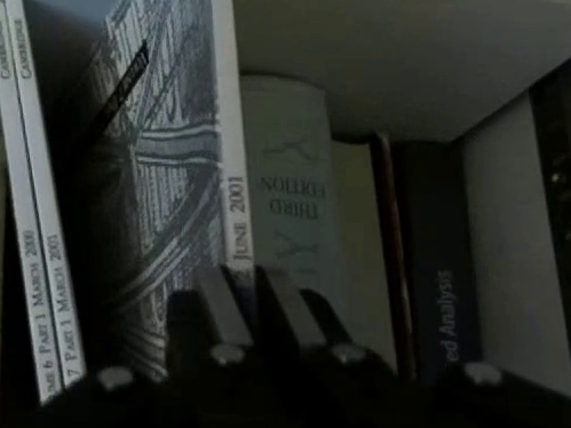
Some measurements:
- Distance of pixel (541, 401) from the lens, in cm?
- Somewhere near 12.7cm.
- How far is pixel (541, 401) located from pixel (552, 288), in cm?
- Somewhere around 17.8cm.
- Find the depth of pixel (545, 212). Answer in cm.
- I'd say 30.7cm.
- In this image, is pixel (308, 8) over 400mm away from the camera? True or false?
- False.
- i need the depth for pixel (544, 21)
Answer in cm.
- It's 27.9cm away.
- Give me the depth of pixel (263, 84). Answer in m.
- Roughly 0.295m.
